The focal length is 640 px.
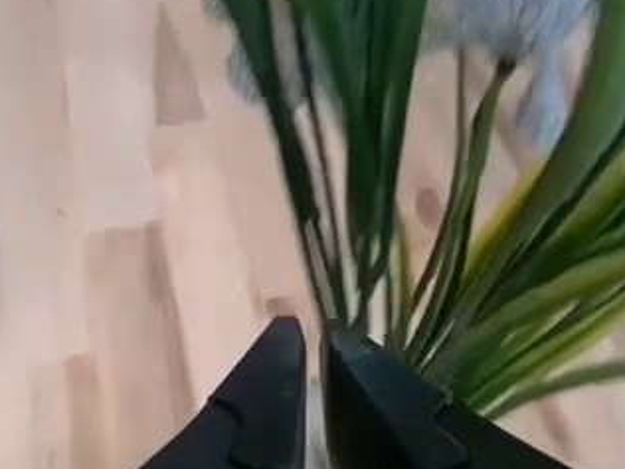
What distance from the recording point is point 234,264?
34.2cm

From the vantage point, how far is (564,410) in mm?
329

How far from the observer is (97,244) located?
33.5 cm

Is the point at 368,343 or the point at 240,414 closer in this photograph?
the point at 240,414

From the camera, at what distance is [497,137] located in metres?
0.42

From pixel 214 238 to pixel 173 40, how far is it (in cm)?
15.9

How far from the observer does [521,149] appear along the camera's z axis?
416 millimetres

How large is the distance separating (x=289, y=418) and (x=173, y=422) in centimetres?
24.1

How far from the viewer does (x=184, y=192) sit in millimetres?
362

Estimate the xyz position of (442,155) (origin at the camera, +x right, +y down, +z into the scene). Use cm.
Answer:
(8.0, -4.9, 40.8)

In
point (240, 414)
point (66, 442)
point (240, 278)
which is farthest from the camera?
point (240, 278)

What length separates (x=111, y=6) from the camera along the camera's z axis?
43.5 centimetres

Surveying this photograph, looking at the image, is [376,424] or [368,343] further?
[368,343]

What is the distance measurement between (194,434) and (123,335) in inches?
10.24

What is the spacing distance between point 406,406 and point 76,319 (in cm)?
27.2

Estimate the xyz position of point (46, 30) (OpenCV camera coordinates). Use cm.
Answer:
(-17.8, -13.6, 41.3)

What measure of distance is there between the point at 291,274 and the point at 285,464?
28.4cm

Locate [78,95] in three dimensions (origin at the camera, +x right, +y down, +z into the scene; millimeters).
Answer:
(-146, -86, 387)

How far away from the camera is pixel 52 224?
13.28 inches

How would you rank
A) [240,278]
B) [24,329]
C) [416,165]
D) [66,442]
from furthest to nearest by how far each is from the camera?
[416,165] → [240,278] → [24,329] → [66,442]

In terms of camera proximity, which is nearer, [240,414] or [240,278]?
[240,414]

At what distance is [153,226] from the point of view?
0.35 m

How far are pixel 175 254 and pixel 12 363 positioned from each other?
0.319ft
